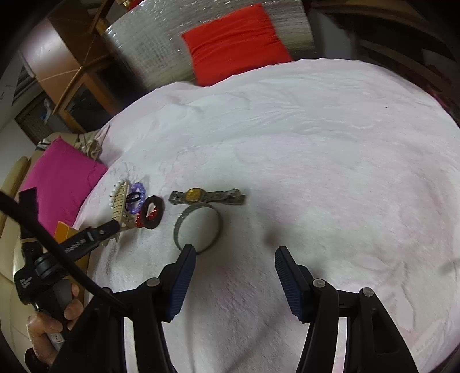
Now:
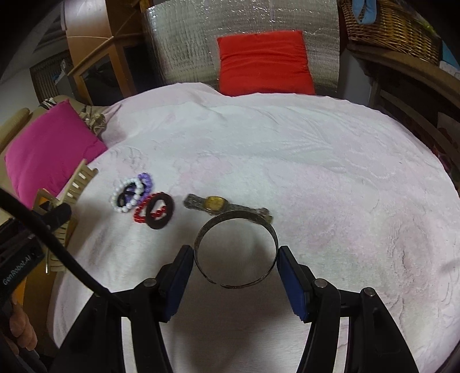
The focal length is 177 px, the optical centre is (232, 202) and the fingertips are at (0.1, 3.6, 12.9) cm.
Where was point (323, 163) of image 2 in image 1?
[293, 128]
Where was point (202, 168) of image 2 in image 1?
[181, 165]
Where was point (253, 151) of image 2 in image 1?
[224, 136]
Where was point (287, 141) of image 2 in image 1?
[258, 116]
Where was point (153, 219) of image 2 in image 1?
[149, 221]
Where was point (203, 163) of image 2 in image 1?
[182, 160]
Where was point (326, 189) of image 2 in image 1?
[298, 154]
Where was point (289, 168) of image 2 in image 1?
[258, 142]
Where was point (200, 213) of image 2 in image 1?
[183, 206]
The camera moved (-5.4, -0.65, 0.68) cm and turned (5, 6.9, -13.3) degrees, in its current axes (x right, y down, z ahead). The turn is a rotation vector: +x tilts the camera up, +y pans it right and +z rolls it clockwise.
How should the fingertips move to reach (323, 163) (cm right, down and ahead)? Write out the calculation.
Match in image 1: (293, 128)
Lens distortion: large, but it has little effect on this depth
Without the rotation = (293, 128) rotated by (-5, -6.9, 13.3) degrees = (281, 160)
Parallax in x = 281 - 323 = -42 px
Pixels from centre = 281 - 232 = 49 px
Depth = (focal length × move right - pixels from centre × move ahead) / parallax = (177 × (-5.4) - 49 × 0.68) / (-42) = (-955.8 - 33.32) / (-42) = -989.12 / (-42) = 23.6 cm
Right of the camera ≈ 13.6 cm
Down from the camera ≈ -5.8 cm
From the fingertips = (right, down, depth) - fingertips = (13.6, -5.8, 23.6) - (0.1, 3.6, 12.9) = (13.5, -9.4, 10.7) cm
Between the fingers? no
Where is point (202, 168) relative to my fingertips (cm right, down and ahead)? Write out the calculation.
Match in image 1: (181, 165)
Lens distortion: small
Without the rotation = (181, 165) rotated by (-5, -6.9, 13.3) degrees = (167, 166)
Parallax in x = 167 - 202 = -35 px
Pixels from centre = 167 - 232 = -65 px
Depth = (focal length × move right - pixels from centre × move ahead) / parallax = (177 × (-5.4) - (-65) × 0.68) / (-35) = (-955.8 - (-44.2)) / (-35) = -911.6 / (-35) = 26.0 cm
Right of the camera ≈ -4.6 cm
Down from the camera ≈ -5.2 cm
From the fingertips = (right, down, depth) - fingertips = (-4.6, -5.2, 26.0) - (0.1, 3.6, 12.9) = (-4.7, -8.8, 13.1) cm
Between the fingers? no
